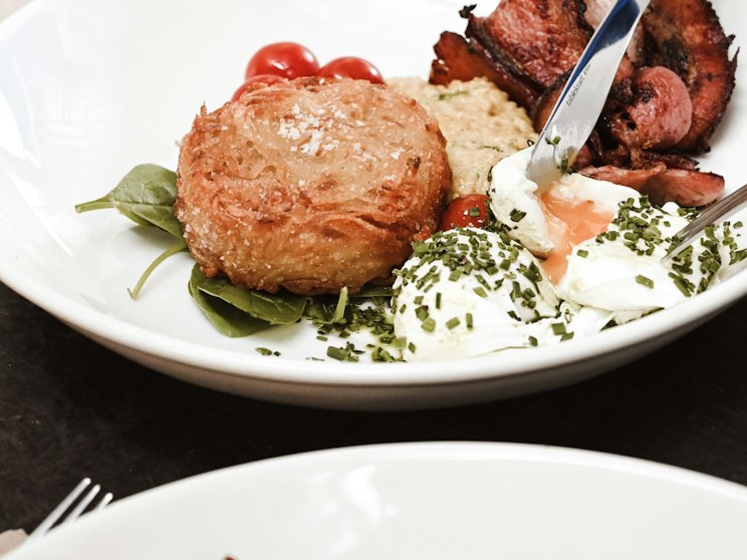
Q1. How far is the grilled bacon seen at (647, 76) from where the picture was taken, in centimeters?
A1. Approximately 81.1 cm.

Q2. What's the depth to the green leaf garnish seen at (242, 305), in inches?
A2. Roughly 29.6 in.

